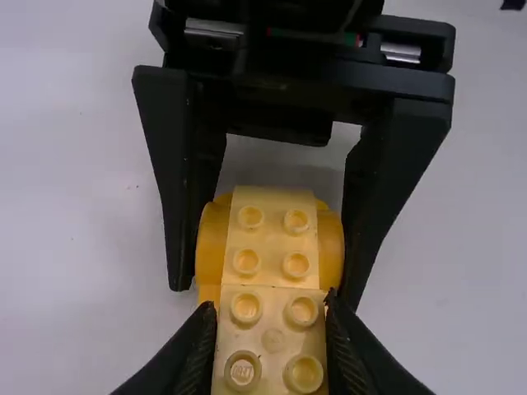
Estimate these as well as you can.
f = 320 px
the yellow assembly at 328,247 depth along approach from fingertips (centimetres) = 2.2
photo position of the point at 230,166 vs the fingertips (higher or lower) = higher
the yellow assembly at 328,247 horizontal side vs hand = right
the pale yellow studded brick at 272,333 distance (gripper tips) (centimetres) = 0.5
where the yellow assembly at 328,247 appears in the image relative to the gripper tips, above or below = above
